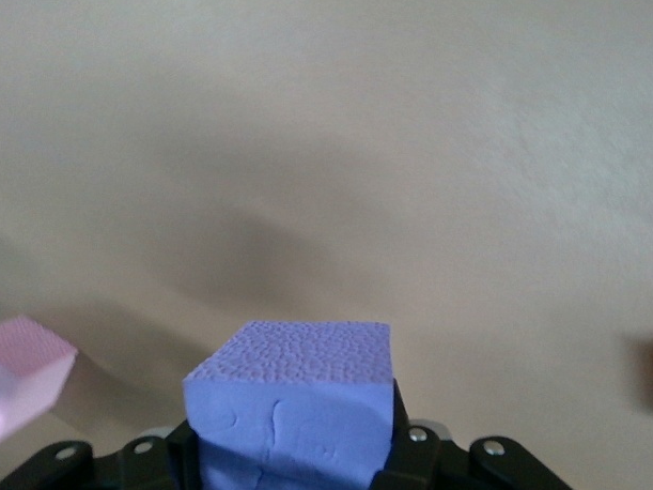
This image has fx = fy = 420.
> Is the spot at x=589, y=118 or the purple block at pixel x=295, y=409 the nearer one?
purple block at pixel x=295, y=409
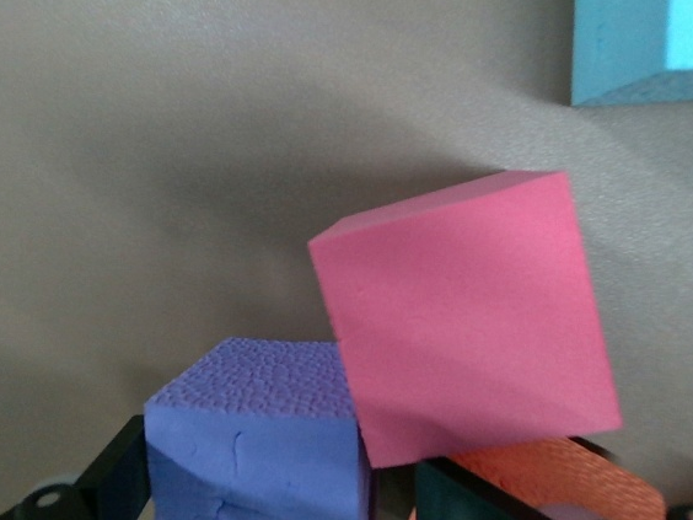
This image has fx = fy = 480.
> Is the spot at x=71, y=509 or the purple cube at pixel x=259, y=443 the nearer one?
spot at x=71, y=509
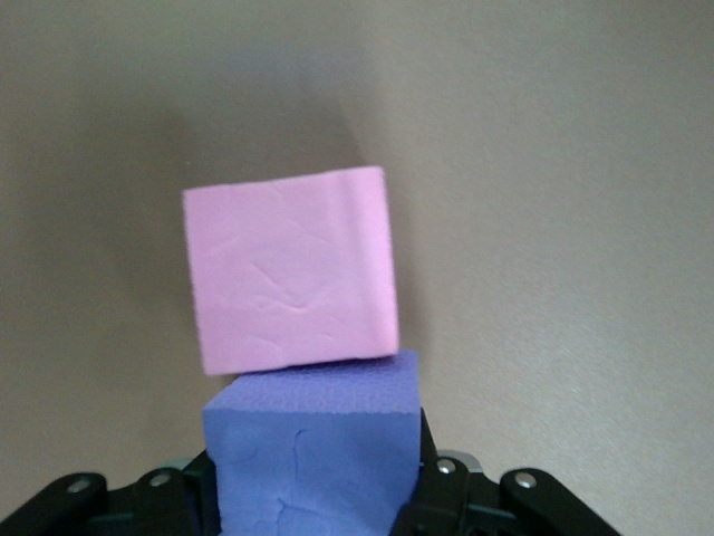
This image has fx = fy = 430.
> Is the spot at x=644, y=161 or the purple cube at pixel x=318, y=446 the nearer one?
purple cube at pixel x=318, y=446
